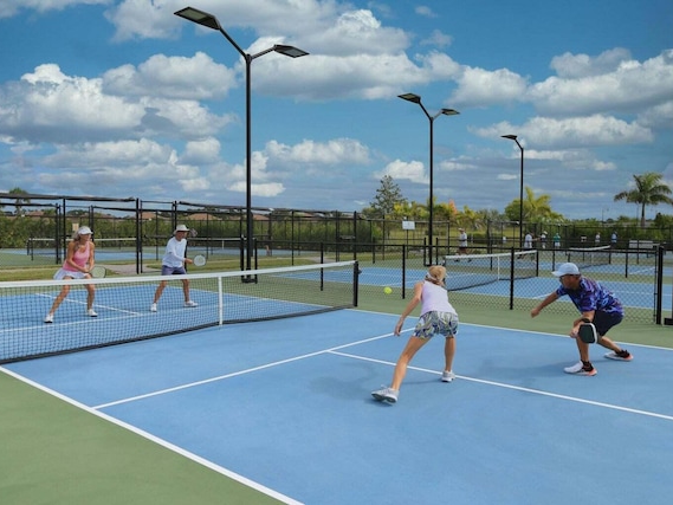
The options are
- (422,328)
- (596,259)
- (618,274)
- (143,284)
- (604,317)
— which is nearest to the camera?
(422,328)

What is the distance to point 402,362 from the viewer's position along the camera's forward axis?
5.85 meters

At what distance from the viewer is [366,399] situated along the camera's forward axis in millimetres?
5944

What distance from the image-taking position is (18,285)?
7529mm

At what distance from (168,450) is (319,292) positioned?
1050 centimetres

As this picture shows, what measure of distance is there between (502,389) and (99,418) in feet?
12.6

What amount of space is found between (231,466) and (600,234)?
4331 cm

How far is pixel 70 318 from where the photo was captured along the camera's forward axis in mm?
10675

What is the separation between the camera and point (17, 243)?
3313 centimetres

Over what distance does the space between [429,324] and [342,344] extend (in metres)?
2.76

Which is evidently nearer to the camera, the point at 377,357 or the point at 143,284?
the point at 377,357

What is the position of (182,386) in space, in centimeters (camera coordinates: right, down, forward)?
(-158, 137, 635)

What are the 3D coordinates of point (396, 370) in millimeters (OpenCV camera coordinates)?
(564, 1107, 5837)

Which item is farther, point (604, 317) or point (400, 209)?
point (400, 209)

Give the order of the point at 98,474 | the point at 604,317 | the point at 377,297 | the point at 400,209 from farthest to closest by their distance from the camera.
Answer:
the point at 400,209 > the point at 377,297 > the point at 604,317 > the point at 98,474

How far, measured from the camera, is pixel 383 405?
5.75 metres

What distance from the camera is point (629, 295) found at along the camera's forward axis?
15531 millimetres

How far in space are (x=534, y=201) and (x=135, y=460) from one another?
198ft

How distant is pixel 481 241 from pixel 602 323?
29945 mm

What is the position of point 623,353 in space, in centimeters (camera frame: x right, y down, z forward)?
(353, 124, 772)

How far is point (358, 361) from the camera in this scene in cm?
751

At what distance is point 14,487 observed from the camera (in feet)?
12.9

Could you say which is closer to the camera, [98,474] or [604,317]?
[98,474]
